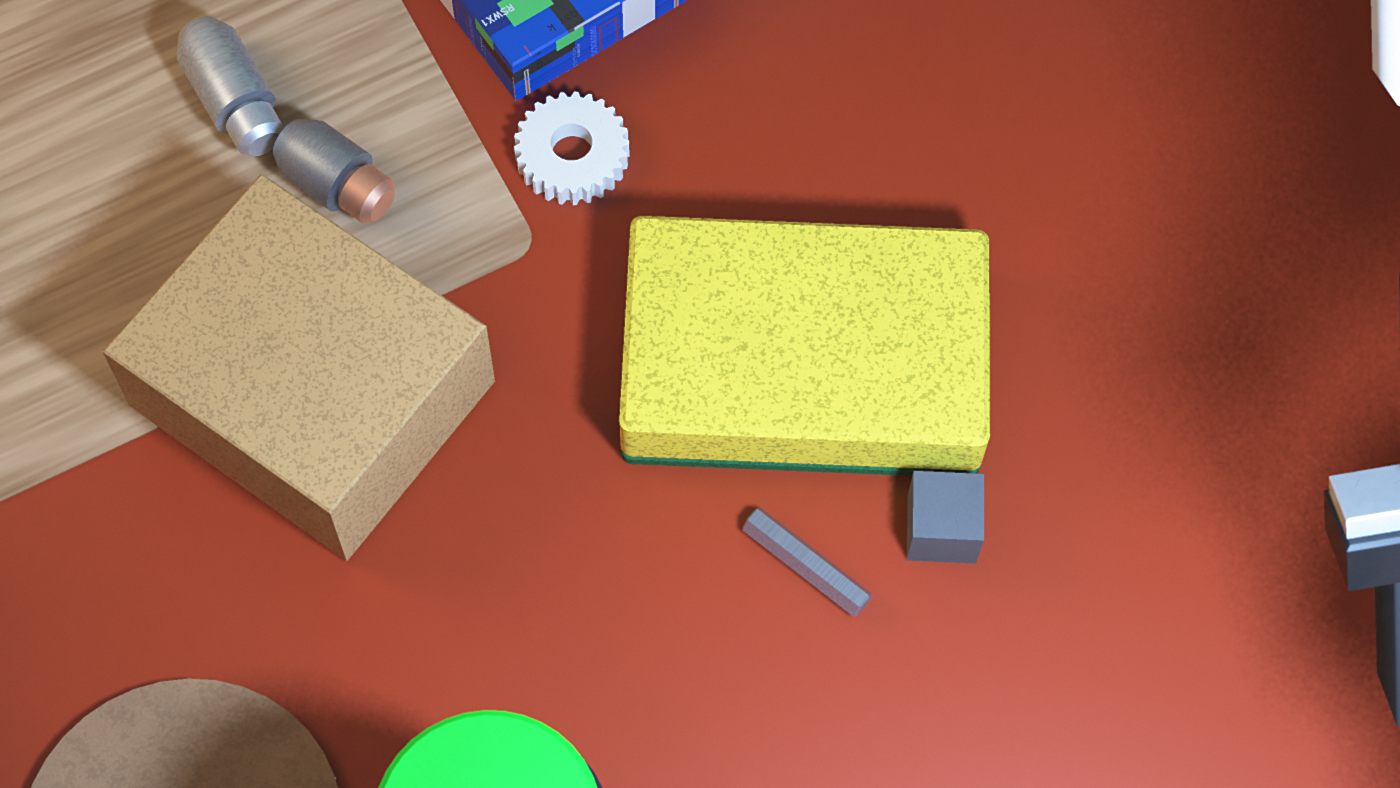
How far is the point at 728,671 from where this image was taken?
797 mm

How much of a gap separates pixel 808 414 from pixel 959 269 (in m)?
0.070

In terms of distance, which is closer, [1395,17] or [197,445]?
[1395,17]

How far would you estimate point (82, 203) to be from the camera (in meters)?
0.856

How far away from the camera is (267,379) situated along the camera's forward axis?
783mm

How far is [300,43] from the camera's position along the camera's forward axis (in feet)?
2.887

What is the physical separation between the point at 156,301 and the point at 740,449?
18.6cm

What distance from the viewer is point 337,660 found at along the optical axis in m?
0.797

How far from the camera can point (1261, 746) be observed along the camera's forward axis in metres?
0.789

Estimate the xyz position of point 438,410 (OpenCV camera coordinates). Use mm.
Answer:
(-81, 5, 799)

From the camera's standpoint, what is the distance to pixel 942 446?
79.7 centimetres

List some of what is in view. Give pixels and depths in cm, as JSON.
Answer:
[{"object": "sponge", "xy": [805, 347], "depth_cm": 80.5}]

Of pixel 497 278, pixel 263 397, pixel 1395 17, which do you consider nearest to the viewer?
pixel 1395 17

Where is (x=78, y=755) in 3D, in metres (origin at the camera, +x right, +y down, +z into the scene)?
(-0.188, 0.109, 0.780)

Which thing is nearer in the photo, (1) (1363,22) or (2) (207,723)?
(2) (207,723)

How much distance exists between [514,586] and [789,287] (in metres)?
0.127

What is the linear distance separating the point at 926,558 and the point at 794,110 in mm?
165

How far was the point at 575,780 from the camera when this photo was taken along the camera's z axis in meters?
0.684
